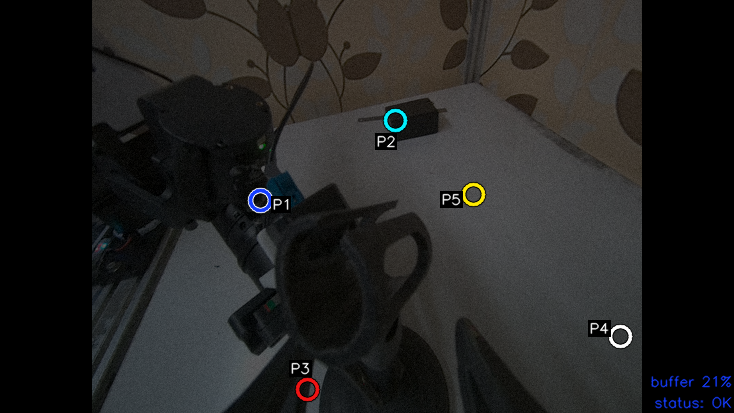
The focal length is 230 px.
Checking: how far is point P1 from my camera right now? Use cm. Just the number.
19.2
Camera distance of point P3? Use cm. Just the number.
9.2
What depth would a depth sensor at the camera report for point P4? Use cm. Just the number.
20.6
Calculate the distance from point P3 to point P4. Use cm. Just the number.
29.3
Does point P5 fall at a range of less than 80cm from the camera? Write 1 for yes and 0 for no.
1
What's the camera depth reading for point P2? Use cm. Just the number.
46.1
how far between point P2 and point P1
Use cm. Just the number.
34.3
